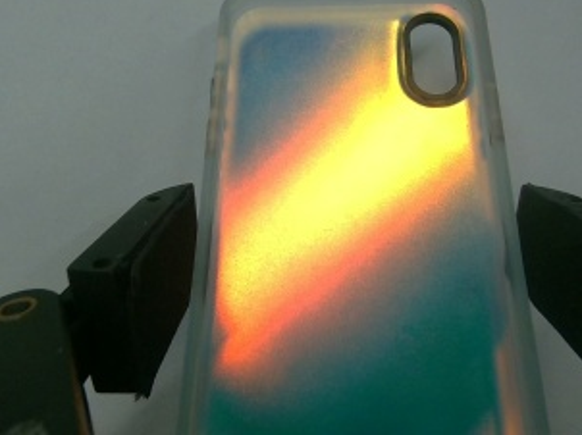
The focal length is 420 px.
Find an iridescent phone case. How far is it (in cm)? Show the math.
Position in the image: (357, 233)
Endpoints: (201, 205), (511, 205)
Span in pixels = 511 - 201 = 310 px
Real span ≈ 6.5 cm
Depth = focal length * real span / span in pixels = 420 * 6.5 / 310 = 8.8 cm
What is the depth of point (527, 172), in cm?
12.3
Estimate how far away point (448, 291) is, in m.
0.08
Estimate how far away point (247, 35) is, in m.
0.10
